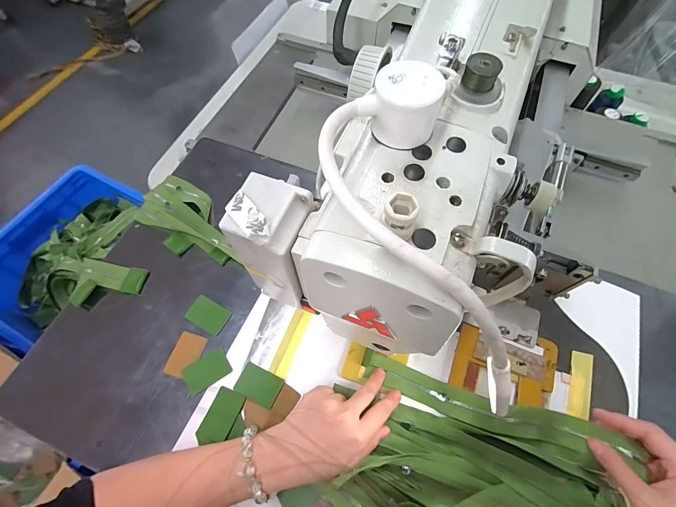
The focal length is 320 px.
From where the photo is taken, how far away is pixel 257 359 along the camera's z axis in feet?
1.298

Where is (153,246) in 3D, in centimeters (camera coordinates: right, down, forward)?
(-26.9, -1.0, 47.0)

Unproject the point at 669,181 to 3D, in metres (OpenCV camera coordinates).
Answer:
(0.552, -0.120, 0.538)

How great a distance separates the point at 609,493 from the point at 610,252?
1.028ft

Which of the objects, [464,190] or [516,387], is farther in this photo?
[516,387]

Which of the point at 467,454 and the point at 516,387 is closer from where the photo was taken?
the point at 467,454

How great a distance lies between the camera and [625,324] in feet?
1.404

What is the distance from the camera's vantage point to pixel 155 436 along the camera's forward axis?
358mm

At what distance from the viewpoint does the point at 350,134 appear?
23.6 centimetres

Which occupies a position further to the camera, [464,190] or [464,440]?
[464,440]

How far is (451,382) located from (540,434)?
0.100 metres

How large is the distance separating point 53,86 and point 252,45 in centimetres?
174.7

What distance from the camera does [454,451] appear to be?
0.347 meters

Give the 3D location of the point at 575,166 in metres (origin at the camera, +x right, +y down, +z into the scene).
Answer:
(0.349, -0.128, 0.475)

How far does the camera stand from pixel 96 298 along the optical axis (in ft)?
1.440

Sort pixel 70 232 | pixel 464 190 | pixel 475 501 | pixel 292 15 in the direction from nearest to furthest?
pixel 464 190 → pixel 475 501 → pixel 70 232 → pixel 292 15

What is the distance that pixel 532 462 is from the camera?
0.339 meters

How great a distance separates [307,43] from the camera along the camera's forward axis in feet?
2.294

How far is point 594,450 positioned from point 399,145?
1.193 ft

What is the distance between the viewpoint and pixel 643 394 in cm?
38.1

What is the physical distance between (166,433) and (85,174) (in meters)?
0.706

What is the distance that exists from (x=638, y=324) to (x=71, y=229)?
104.3cm

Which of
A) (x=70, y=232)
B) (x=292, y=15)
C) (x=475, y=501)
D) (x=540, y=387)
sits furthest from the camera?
(x=292, y=15)
